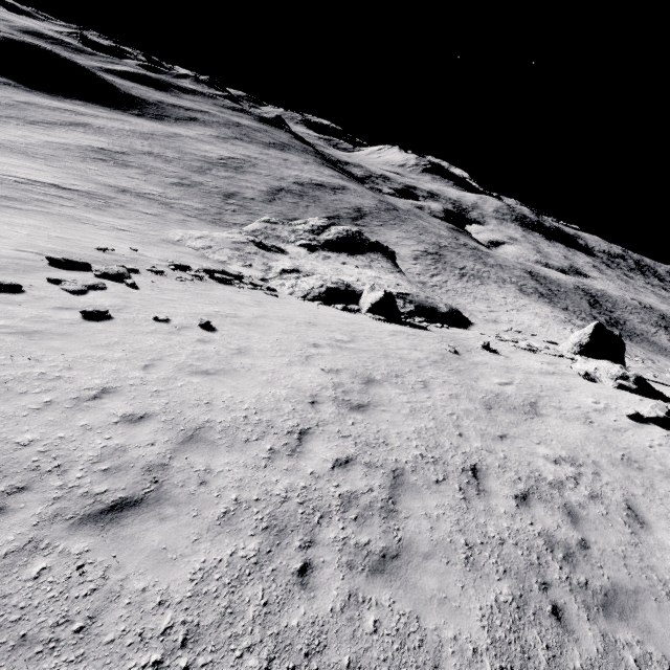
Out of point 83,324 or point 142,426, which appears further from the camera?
point 83,324

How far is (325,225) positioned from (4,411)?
42.5m

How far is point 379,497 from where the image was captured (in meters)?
6.37

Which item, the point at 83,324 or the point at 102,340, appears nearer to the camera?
the point at 102,340

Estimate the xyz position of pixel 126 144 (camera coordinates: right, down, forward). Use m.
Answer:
(-41.11, -37.40, 65.94)

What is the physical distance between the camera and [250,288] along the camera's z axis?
20.7m

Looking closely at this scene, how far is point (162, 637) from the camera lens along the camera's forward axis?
12.1 ft

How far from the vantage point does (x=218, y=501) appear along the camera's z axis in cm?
530

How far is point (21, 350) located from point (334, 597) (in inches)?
316

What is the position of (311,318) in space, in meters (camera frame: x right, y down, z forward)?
(-1.13, -0.78, 16.06)

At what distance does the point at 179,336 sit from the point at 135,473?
5.43m

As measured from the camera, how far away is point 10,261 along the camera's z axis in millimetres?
12719

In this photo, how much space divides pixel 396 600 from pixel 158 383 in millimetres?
6185

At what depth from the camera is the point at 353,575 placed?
16.2 ft

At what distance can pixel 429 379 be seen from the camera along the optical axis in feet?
39.6

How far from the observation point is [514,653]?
4.62 meters

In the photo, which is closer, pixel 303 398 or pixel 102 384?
pixel 102 384

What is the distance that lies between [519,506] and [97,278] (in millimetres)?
16036

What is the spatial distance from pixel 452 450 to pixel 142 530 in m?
6.69

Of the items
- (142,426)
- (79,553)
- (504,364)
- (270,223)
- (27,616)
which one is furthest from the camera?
(270,223)

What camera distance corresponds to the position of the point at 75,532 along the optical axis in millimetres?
4336

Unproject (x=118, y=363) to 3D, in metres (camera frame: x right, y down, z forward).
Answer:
(-5.06, 0.67, 7.84)

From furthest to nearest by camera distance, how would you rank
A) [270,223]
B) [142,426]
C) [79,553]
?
[270,223] → [142,426] → [79,553]
